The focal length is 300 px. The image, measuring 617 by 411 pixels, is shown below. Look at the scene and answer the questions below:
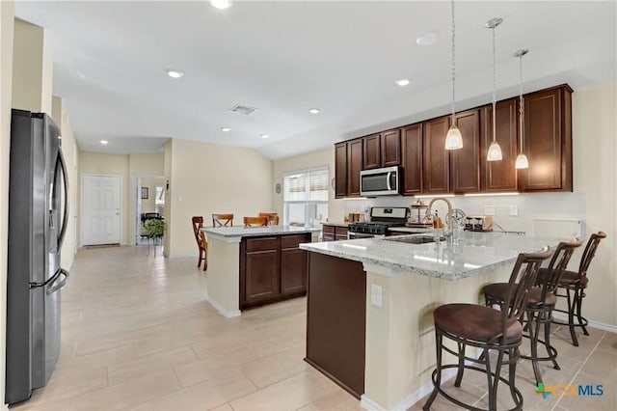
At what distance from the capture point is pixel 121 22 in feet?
8.46

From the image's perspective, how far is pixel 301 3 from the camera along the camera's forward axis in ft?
7.48

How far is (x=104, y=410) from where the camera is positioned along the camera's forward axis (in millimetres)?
1736

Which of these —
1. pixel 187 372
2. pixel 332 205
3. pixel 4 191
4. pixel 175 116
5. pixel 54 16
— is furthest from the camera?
pixel 332 205

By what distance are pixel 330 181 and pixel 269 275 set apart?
3.24m

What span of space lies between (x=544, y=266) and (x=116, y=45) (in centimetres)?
463

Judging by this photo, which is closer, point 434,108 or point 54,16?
point 54,16

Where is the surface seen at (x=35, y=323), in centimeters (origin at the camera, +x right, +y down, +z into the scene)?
(-168, 73, 183)

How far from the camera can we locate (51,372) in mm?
2053

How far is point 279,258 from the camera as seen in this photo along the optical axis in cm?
365

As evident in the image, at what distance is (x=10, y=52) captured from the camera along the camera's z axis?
171 centimetres

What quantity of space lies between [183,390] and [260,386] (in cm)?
50

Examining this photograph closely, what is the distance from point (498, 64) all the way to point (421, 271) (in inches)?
112

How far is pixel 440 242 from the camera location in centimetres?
244

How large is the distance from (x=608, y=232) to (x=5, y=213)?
190 inches

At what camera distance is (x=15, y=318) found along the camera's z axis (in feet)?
5.77

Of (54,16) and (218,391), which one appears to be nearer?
(218,391)

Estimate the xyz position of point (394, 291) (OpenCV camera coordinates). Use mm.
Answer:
(487, 487, 1677)

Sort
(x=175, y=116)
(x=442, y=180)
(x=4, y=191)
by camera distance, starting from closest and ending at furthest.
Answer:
(x=4, y=191) → (x=442, y=180) → (x=175, y=116)

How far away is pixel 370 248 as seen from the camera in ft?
6.75

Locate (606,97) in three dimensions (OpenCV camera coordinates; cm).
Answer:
(292, -105, 291)

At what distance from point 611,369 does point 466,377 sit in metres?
1.12
